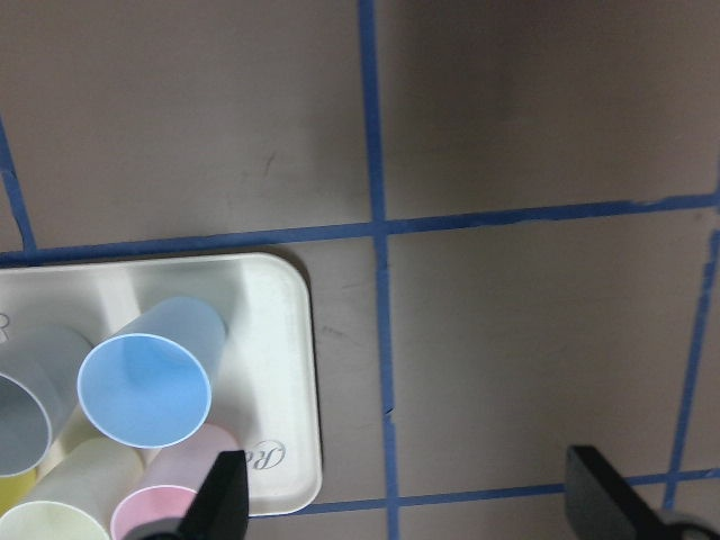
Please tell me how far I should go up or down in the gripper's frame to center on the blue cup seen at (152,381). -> down 4.0 centimeters
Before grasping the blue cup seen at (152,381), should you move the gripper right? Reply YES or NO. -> NO
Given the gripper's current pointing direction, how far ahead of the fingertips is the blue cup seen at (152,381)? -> roughly 19.7 centimeters
